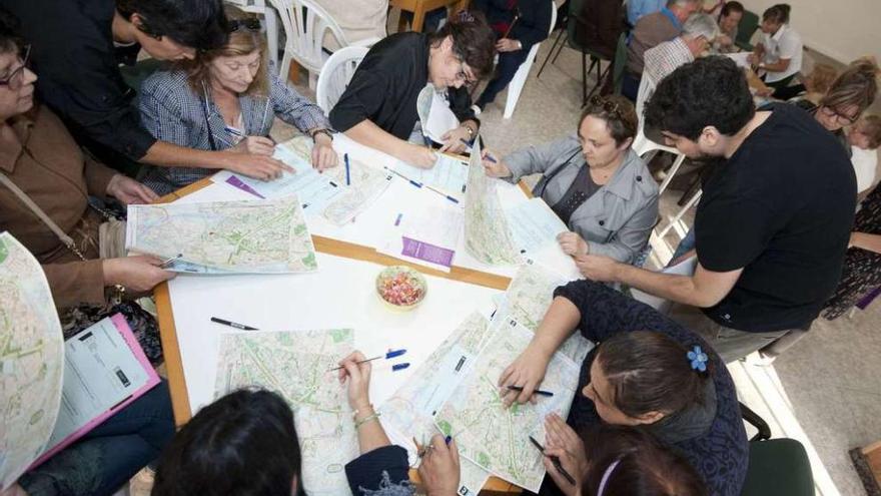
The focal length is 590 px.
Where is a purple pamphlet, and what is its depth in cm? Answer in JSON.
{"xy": [426, 252], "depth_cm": 137.7}
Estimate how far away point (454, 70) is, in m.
1.682
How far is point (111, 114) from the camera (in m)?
1.349
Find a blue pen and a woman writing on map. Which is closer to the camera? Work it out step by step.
Blue pen: at (385, 357), depth ~ 115.4 cm
Woman writing on map: at (229, 107), depth ~ 157.9 cm
Compare the depths: 115.4 < 157.9
Answer: blue pen
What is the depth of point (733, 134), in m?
1.238
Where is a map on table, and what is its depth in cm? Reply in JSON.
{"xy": [225, 235], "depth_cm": 126.4}
